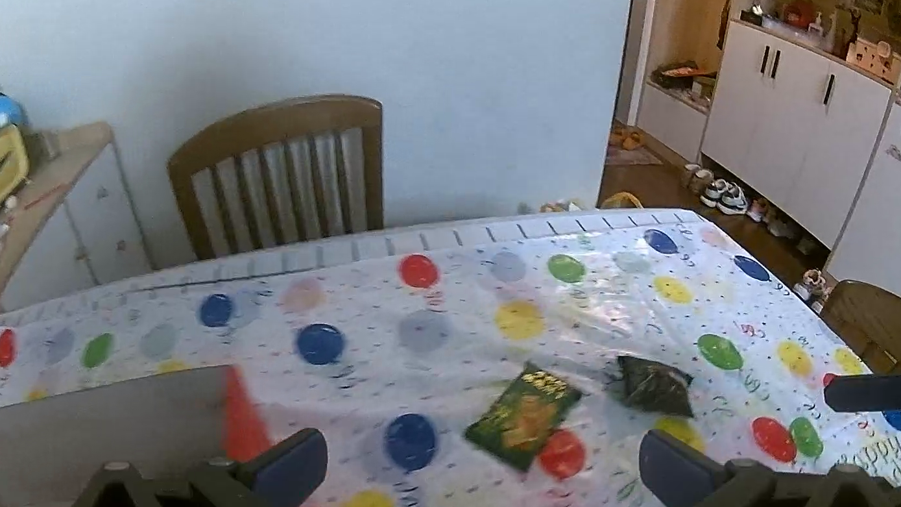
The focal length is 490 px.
Operator: To put the dark packet at pixel (654, 386) at the image centre by sliding the object itself, should it move left or right?
Robot: left
Operator: In a top-bottom mirrored copy of this photo, which side shows the dark packet at pixel (654, 386), left or right?
Robot: right
